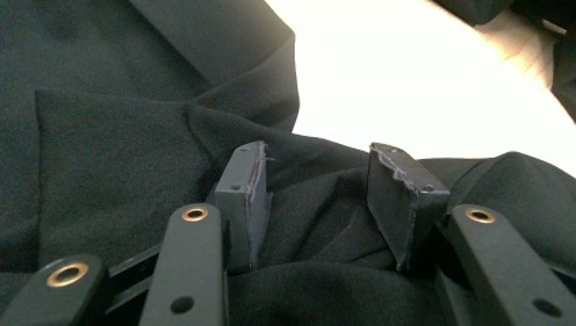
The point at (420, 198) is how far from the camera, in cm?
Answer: Around 7.7 centimeters
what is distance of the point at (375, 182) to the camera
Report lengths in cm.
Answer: Around 10.8 centimeters
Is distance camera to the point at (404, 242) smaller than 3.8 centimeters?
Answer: No
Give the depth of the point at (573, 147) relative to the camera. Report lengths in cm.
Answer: Around 18.6 centimeters
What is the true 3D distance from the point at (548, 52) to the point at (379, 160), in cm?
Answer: Around 22.4 centimeters
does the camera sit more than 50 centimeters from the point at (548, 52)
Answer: No
